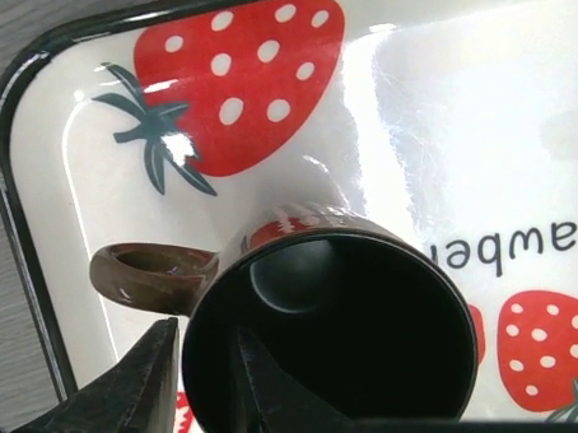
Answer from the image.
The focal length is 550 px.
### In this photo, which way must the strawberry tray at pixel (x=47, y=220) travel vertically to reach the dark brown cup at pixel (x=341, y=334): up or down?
down

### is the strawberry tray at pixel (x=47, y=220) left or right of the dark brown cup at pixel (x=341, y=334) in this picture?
left

